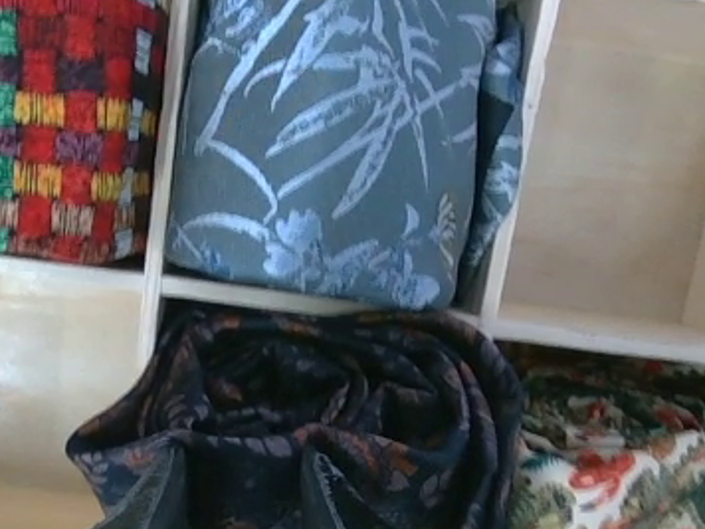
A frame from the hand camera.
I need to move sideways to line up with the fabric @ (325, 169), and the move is 1.5 cm to the right.
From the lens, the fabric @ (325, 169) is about 14.3 cm away.
